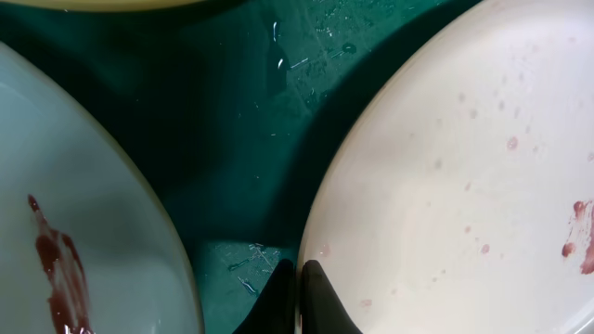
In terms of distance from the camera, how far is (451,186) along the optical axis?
0.353ft

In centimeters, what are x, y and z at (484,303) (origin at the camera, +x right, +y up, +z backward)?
(8.1, -5.9, -13.0)

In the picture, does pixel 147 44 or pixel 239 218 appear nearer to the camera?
pixel 147 44

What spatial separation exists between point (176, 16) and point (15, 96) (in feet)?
0.145

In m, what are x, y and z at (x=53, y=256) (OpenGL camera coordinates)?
(-0.070, -0.025, -0.085)

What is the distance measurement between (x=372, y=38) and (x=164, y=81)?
0.205 ft

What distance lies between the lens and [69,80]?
7.9 centimetres

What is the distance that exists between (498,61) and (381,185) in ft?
0.182

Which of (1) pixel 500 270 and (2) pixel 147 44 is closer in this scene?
(2) pixel 147 44

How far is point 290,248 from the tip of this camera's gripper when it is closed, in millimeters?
14

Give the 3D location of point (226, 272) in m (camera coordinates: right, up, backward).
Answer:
(-0.025, -0.037, -0.106)

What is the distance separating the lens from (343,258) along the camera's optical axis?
0.108 m

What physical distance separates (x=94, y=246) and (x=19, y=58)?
0.053 metres

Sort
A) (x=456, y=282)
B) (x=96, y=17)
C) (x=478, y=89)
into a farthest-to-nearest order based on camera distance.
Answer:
1. (x=456, y=282)
2. (x=478, y=89)
3. (x=96, y=17)

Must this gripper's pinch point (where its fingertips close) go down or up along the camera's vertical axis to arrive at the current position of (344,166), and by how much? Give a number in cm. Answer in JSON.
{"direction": "up", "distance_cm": 3.4}

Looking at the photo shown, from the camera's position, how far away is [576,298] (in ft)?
0.474

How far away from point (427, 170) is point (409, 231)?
0.023 meters

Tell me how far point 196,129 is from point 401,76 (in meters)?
0.065

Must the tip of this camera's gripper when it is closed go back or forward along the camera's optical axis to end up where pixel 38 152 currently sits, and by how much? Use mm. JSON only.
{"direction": "back", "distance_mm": 18}

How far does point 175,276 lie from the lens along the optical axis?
0.315 ft

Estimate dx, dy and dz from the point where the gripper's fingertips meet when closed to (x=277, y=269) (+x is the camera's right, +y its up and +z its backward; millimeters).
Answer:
(-5, 5, 11)

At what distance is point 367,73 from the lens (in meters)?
0.094

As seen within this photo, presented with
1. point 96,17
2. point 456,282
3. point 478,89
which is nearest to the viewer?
point 96,17

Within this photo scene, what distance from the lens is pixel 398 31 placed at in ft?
0.304

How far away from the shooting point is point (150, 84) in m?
0.084

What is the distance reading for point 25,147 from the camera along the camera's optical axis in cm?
7.7

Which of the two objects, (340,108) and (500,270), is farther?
(500,270)
